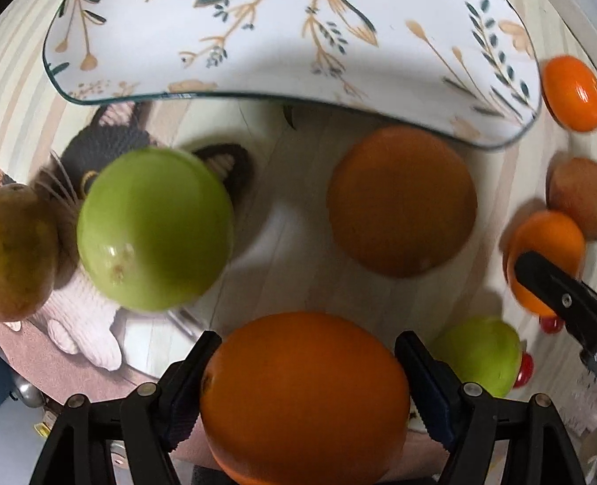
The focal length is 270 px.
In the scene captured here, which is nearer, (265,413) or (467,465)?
(467,465)

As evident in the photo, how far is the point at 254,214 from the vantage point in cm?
11.7

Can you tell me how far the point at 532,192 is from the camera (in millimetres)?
117

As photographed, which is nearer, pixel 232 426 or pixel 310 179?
pixel 232 426

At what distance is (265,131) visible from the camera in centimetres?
11.1

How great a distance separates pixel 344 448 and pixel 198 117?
134 millimetres

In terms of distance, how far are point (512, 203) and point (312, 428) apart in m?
0.15

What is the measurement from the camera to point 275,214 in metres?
0.12

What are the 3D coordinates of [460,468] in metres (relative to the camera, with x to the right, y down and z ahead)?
(0.034, 0.048, 0.034)

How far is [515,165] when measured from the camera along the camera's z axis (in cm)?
11.3

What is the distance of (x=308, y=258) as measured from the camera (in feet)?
0.40

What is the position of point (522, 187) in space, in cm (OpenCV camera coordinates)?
(13.0, -3.5, 11.6)

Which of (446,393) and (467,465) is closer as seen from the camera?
(467,465)

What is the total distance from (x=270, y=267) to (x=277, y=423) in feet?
0.24

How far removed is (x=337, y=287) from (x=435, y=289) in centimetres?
5.1

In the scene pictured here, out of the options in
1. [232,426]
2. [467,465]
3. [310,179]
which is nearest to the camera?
[467,465]

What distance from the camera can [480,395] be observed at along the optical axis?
0.06 meters

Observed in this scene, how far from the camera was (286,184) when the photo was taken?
4.54 inches

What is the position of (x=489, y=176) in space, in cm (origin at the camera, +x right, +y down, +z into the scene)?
(10.0, -3.7, 11.4)

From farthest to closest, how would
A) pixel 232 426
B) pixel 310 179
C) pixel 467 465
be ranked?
pixel 310 179
pixel 232 426
pixel 467 465

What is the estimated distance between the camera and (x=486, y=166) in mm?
113

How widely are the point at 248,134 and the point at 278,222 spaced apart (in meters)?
0.04
